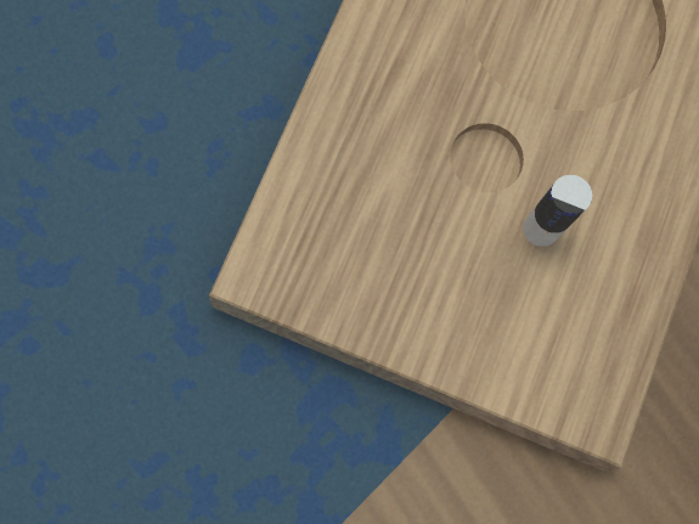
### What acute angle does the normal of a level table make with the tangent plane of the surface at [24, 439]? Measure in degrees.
approximately 90°

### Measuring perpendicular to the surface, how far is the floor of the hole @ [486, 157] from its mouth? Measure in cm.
approximately 0.4 cm

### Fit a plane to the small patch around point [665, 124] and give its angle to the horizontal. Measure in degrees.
approximately 0°

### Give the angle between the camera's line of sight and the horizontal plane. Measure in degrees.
approximately 74°

